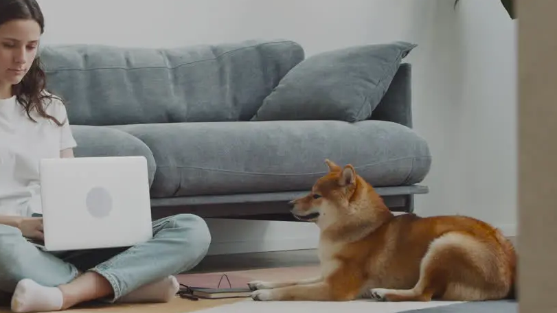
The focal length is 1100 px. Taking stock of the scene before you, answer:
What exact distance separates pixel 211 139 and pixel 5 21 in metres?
0.91

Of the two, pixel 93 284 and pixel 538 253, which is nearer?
pixel 538 253

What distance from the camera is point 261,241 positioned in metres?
4.64

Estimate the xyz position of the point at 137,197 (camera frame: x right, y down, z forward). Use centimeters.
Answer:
(-35, 10, 271)

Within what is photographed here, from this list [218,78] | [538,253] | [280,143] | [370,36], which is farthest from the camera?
[370,36]

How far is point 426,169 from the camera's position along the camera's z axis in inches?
155

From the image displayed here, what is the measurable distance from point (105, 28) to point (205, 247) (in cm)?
175

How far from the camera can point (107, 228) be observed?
2647mm

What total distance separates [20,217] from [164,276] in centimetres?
38

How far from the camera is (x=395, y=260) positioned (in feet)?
9.00

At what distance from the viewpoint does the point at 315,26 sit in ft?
16.1

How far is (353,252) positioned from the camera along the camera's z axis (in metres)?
2.75

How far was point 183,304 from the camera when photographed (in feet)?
8.85

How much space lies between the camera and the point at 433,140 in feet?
17.0

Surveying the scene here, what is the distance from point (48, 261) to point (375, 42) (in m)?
2.73

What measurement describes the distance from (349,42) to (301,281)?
2.29m

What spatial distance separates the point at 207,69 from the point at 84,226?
1729 mm

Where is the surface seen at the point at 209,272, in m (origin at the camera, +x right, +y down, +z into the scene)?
(-0.23, 0.39, 3.69)

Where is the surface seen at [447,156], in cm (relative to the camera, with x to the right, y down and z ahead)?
(80, 0, 523)

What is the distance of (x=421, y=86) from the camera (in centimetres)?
513

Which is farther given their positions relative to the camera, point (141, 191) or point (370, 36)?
point (370, 36)

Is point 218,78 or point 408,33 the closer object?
point 218,78

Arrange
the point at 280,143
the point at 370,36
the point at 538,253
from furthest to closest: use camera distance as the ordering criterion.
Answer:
1. the point at 370,36
2. the point at 280,143
3. the point at 538,253
